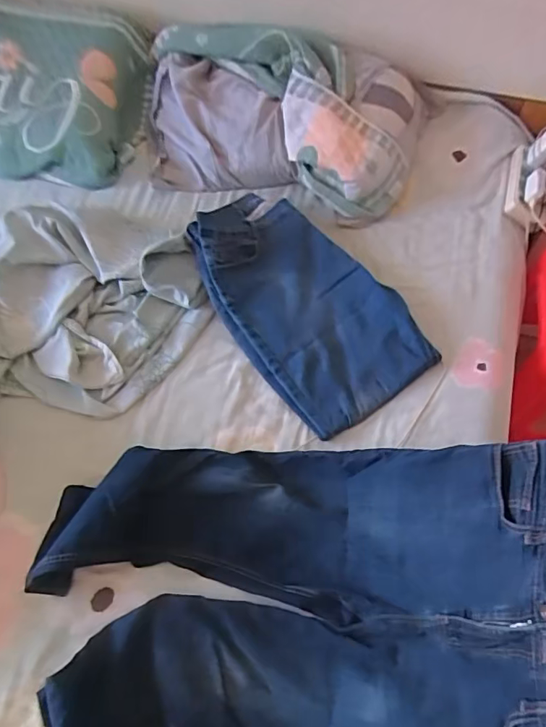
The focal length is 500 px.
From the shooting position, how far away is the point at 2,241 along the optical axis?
1.014m

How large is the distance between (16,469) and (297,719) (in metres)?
0.615

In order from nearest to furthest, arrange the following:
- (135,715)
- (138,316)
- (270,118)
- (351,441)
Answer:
(135,715) < (351,441) < (138,316) < (270,118)

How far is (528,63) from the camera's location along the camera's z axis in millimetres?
1187

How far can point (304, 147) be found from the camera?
1.070 meters

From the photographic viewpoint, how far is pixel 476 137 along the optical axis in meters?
1.210

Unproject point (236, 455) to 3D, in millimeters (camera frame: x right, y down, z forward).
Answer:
(-59, 172, 841)

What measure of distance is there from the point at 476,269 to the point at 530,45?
1.602 feet

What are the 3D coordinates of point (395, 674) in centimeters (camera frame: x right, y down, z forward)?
(16.9, 42.8, 58.8)

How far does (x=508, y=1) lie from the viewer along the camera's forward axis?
1.099 metres

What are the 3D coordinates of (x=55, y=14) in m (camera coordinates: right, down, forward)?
(-0.436, -0.676, 1.237)

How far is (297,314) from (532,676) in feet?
2.264

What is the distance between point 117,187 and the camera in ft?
3.800

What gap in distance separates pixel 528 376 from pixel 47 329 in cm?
96.5

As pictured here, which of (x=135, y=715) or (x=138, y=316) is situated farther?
(x=138, y=316)

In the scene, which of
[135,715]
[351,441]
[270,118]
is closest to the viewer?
[135,715]

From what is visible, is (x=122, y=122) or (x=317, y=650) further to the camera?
(x=122, y=122)

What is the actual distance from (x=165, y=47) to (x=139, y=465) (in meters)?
0.894

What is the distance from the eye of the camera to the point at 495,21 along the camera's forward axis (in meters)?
1.130

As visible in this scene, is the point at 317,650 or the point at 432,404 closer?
the point at 317,650

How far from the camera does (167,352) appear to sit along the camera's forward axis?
971 millimetres

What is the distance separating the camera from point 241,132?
45.02 inches

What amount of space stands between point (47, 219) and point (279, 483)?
2.143ft
